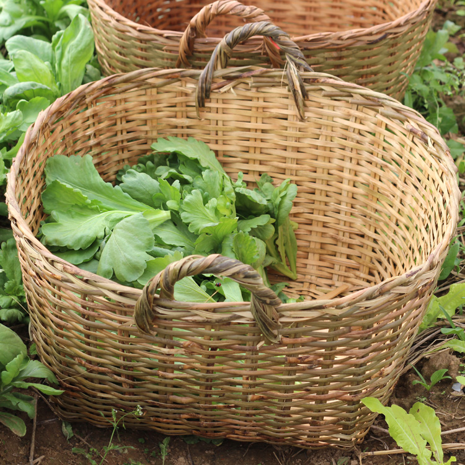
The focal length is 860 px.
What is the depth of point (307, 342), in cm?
78.3
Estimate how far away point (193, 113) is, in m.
1.06
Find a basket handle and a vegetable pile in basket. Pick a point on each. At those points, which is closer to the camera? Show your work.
Basket handle: pixel (216, 268), depth ≈ 72.7 cm
Vegetable pile in basket: pixel (168, 219), depth ≈ 97.7 cm
Compare the depths: 72.7 < 97.7
Answer: basket handle
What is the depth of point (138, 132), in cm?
106.7
